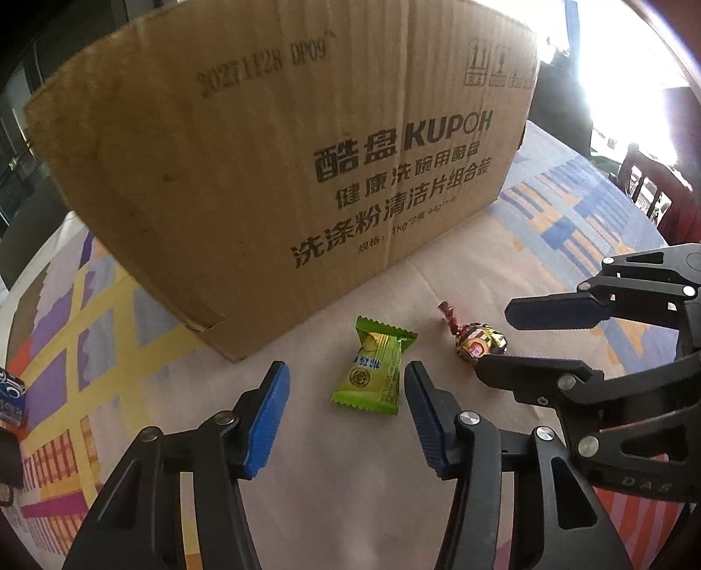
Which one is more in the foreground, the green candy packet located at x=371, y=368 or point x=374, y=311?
The green candy packet located at x=371, y=368.
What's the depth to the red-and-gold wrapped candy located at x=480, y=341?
4.6 inches.
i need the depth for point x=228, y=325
4.1 inches.
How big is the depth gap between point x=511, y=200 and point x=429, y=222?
2.0 inches.
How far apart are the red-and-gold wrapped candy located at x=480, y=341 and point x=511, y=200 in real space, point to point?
6.1 inches.
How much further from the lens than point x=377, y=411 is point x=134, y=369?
0.9 inches.
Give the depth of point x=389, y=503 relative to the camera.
3.8 inches.
